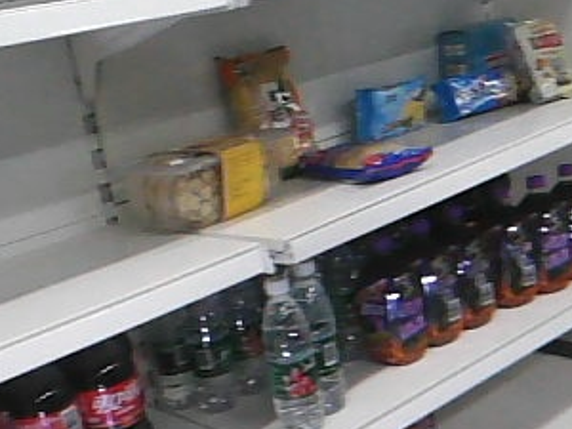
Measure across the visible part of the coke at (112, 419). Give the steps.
Actual size ~ 7.3 cm
Opposite edges: (86, 426), (145, 412)
Size in the image = sqrt((145 - 86)**2 + (426 - 412)**2) = 61 px
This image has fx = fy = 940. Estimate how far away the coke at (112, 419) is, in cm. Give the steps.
Depth = focal length * actual size / size in the image = 940 * 7.3 / 61 = 112.5 cm
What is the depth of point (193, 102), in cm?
143.0
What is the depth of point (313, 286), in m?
1.245
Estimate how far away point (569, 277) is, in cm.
167.1
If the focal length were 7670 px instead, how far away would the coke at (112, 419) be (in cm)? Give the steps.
Depth = focal length * actual size / size in the image = 7670 * 7.3 / 61 = 917.9 cm
